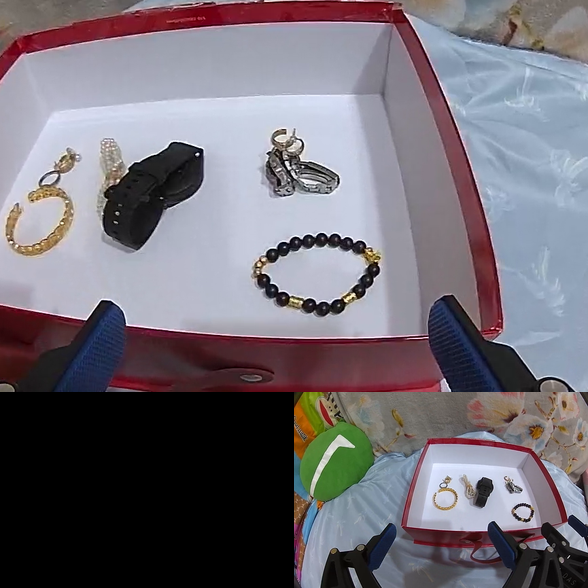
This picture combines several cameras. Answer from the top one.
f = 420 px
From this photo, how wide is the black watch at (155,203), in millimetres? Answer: Maybe 38mm.
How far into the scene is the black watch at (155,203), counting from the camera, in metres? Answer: Around 0.27m.
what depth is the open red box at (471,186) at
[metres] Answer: Approximately 0.17m.
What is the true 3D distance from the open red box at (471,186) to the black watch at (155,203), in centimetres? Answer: Best guess: 19cm.
